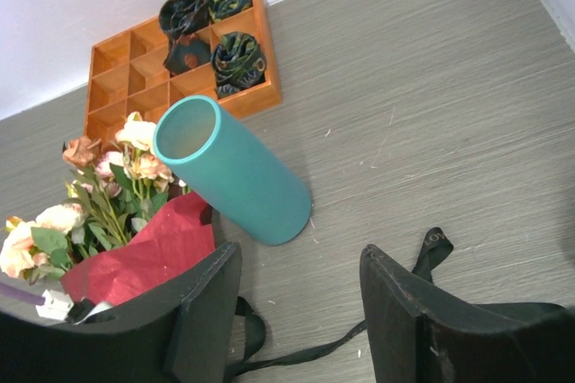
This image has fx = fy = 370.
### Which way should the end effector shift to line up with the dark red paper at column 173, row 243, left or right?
left

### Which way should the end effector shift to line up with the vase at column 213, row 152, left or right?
left

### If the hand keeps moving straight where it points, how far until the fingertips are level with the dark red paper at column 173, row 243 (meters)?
0.179 m or so.

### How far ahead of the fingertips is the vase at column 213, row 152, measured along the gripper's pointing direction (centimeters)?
Around 15.2 cm forward.

